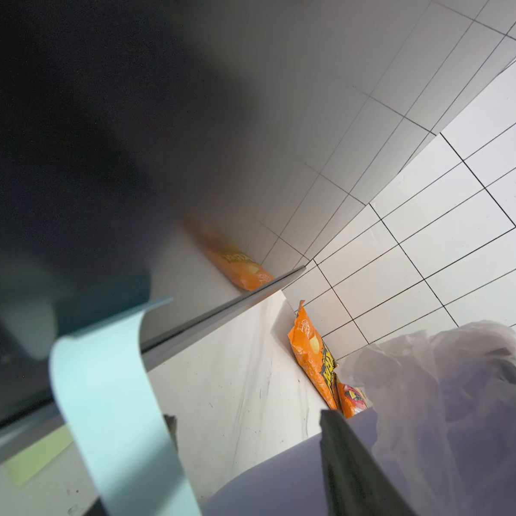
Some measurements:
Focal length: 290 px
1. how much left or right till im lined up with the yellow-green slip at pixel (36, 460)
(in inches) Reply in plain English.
The left/right displacement of the yellow-green slip at pixel (36, 460) relative to the tool tip is 5.5 inches to the left.
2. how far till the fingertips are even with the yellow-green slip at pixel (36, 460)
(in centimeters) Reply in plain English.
Looking down the gripper's axis, the fingertips are behind the yellow-green slip at pixel (36, 460) by 6.1 centimeters.
